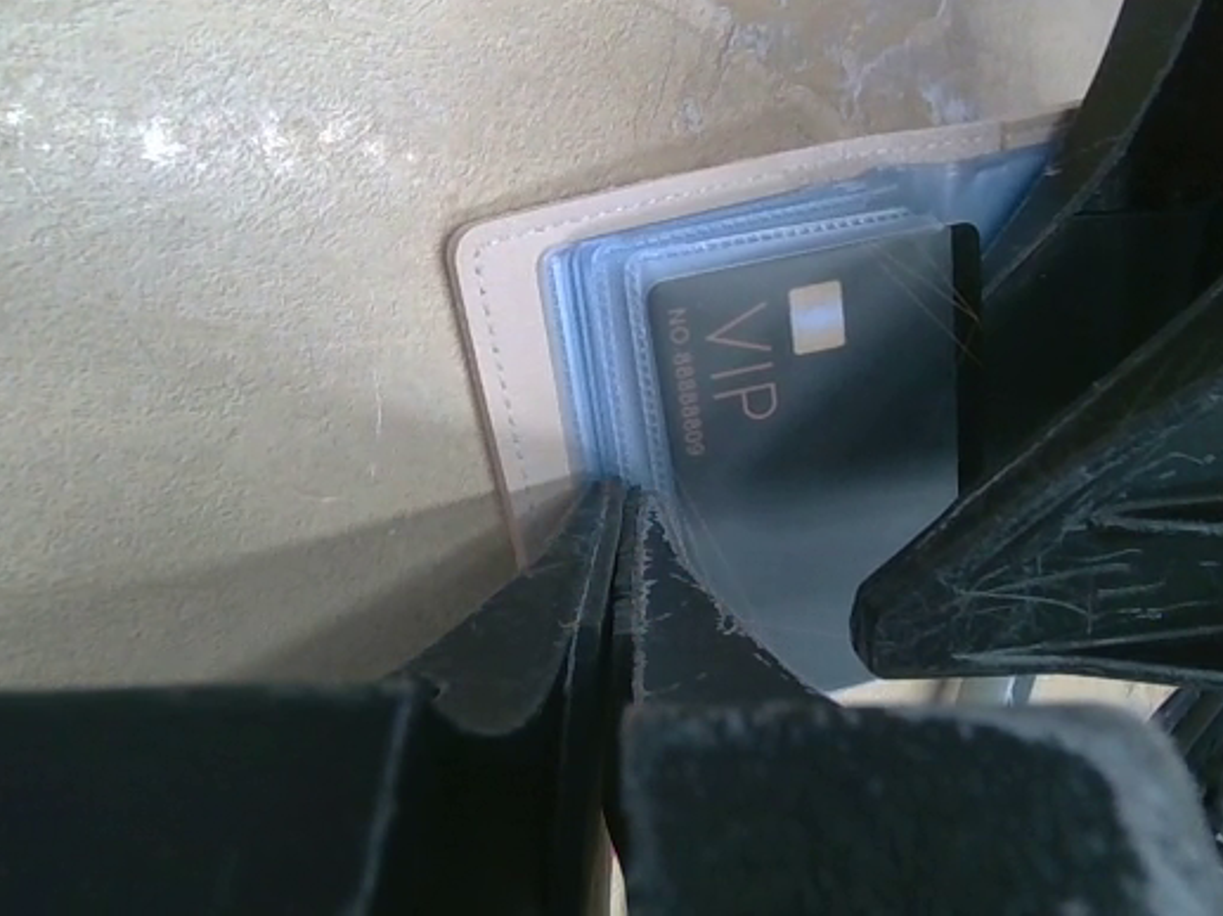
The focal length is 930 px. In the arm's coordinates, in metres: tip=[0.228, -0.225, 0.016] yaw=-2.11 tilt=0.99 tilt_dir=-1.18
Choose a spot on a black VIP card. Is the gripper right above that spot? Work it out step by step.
Black VIP card: at (817, 370)
Spot straight below the gripper: (593, 499)
Error right in the image ≈ 0.024 m
Error up in the image ≈ 0.022 m
Image right, in the arm's axes = (cos(yaw), sin(yaw)) = (cos(-2.11), sin(-2.11)) = (-0.513, -0.858)
Image up, in the arm's axes = (-sin(yaw), cos(yaw)) = (0.858, -0.513)
Move = error right × image right + error up × image up = 0.024 × (-0.513, -0.858) + 0.022 × (0.858, -0.513) = (0.007, -0.032) m
Target = tip + move = (0.228, -0.225) + (0.007, -0.032) = (0.235, -0.257) m
Length of the move = √(0.007² + (-0.032)²) = 0.033 m
Lined up (within 0.02 m)? 0.033 ≥ 0.02, so no
